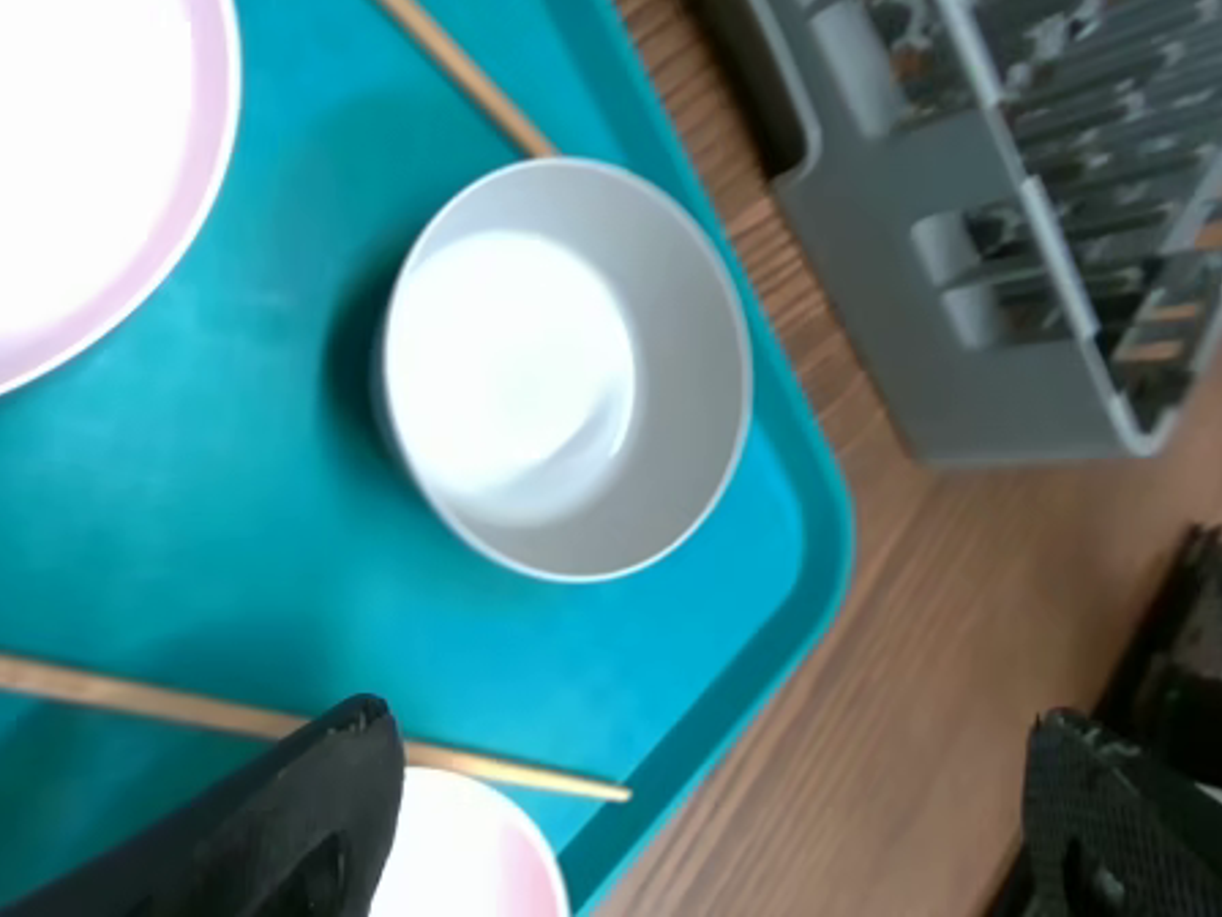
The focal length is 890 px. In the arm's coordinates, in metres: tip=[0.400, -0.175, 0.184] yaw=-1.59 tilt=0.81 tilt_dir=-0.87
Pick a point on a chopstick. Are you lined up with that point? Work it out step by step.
Chopstick: at (208, 716)
Where the gripper would land if it went straight down: (286, 568)
Error right in the picture ≈ -0.018 m
Error up in the picture ≈ -0.037 m
Picture right, in the arm's axes = (cos(yaw), sin(yaw)) = (cos(-1.59), sin(-1.59)) = (-0.019, -1.000)
Picture up, in the arm's axes = (-sin(yaw), cos(yaw)) = (1.000, -0.019)
Move = error right × picture right + error up × picture up = -0.018 × (-0.019, -1.000) + (-0.037) × (1.000, -0.019) = (-0.037, 0.019) m
Goal = tip + move = (0.400, -0.175) + (-0.037, 0.019) = (0.363, -0.156) m
Length of the move = √((-0.037)² + 0.019²) = 0.042 m
Lined up (within 0.02 m)? 0.042 ≥ 0.02, so no
